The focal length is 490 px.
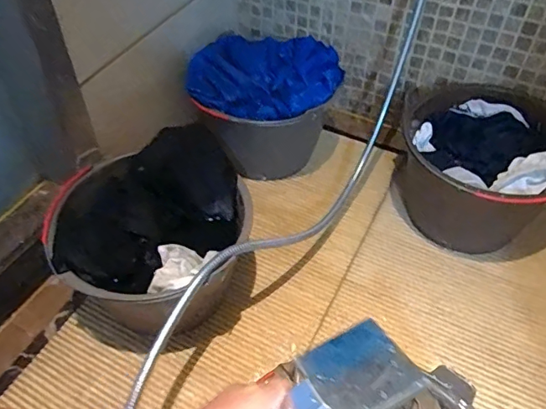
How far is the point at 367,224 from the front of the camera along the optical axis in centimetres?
87.7

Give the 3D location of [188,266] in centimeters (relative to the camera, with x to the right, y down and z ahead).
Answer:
(-10.9, 8.1, 63.0)

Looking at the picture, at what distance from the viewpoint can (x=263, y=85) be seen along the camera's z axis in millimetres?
839

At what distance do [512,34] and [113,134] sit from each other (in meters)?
0.67

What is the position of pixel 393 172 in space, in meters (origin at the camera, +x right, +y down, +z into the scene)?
(0.233, -0.062, 0.959)

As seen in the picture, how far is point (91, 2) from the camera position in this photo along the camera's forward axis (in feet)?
2.12

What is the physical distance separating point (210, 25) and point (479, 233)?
60.9 cm

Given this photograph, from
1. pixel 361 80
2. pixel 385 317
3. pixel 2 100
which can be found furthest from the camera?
pixel 361 80

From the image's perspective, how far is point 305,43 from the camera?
88.1 centimetres

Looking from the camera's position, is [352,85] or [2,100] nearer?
[2,100]

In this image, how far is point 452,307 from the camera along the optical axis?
0.76 meters

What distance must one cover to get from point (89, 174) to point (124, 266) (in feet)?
0.54

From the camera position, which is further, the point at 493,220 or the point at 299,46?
the point at 299,46

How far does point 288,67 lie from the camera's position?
86.5cm

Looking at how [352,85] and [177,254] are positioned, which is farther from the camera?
[352,85]

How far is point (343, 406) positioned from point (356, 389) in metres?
0.02

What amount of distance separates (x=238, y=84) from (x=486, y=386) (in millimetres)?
588

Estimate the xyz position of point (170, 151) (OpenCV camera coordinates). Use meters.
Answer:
(-0.141, -0.073, 0.671)

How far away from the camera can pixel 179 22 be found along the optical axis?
0.85 m

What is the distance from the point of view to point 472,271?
2.635 ft

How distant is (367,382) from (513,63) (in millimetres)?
679

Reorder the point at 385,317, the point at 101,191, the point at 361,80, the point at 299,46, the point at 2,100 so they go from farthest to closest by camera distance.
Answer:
the point at 361,80 > the point at 299,46 > the point at 385,317 > the point at 101,191 > the point at 2,100

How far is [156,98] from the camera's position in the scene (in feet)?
2.79
